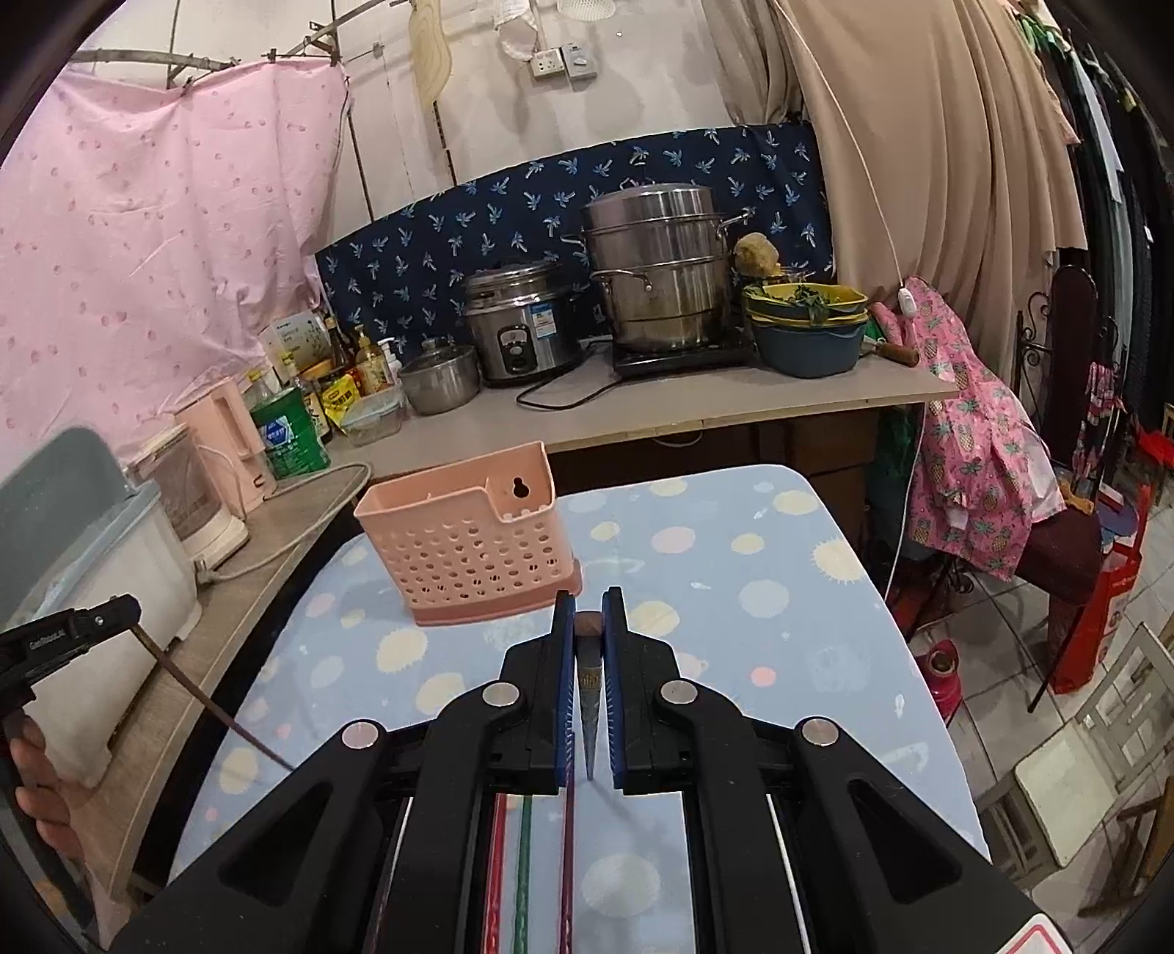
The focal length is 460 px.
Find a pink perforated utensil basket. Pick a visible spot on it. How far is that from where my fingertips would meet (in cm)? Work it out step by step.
Where the fingertips would meet: at (593, 618), depth ≈ 12.9 cm
Pink perforated utensil basket: at (470, 538), depth ≈ 39.7 cm
Forward = object depth - fingertip depth = 39.7 - 12.9 = 26.8 cm
Right of the fingertips ≈ -10.8 cm
Down from the fingertips ≈ 0.4 cm
Total distance = √(forward² + right² + down²) = √(26.8² + (-10.8)² + 0.4²) = 28.9 cm
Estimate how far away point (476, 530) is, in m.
0.397
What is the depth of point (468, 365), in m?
0.955
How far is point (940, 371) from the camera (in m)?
0.701
